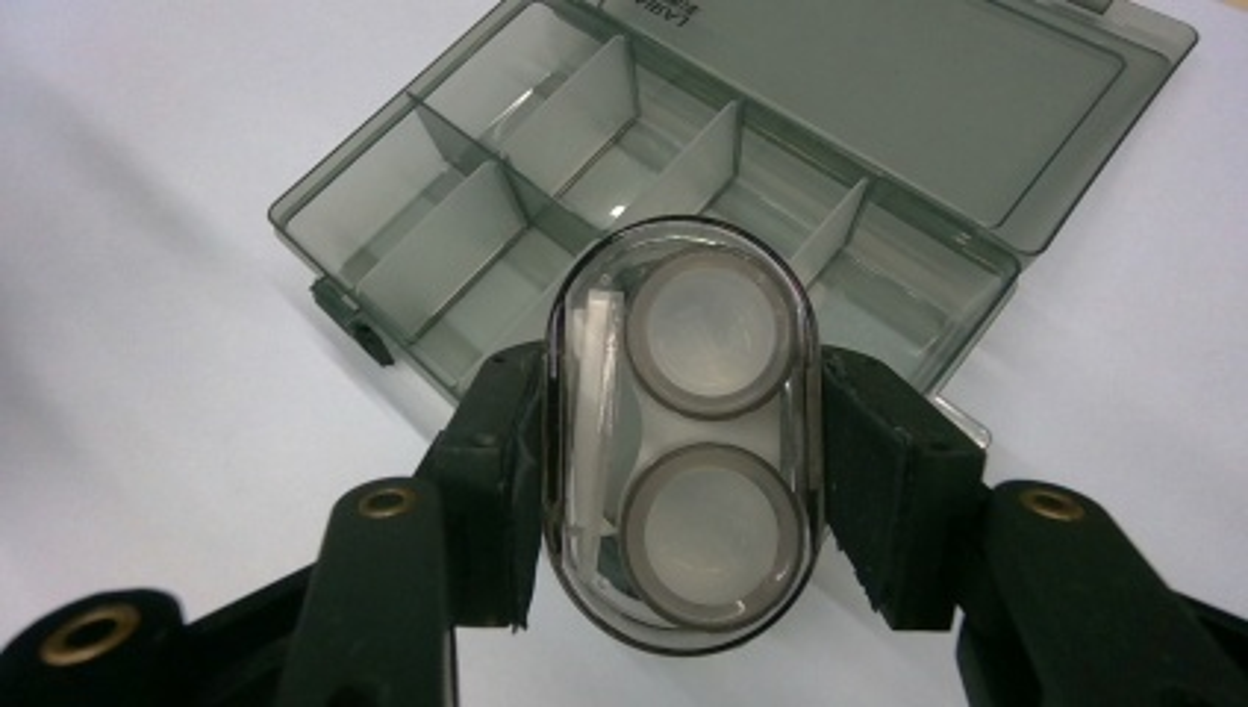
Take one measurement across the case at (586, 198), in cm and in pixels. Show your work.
True size ~ 26.6 cm
Edges: (281, 198), (1078, 198)
Apparent size = 1078 - 281 = 797 px
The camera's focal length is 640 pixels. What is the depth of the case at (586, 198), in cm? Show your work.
Depth = focal length * true size / apparent size = 640 * 26.6 / 797 = 21.4 cm
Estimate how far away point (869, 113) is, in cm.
23.6
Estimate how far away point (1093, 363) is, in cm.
20.2
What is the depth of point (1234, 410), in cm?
19.2
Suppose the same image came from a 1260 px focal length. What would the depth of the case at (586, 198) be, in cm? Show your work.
Depth = focal length * true size / apparent size = 1260 * 26.6 / 797 = 42.1 cm
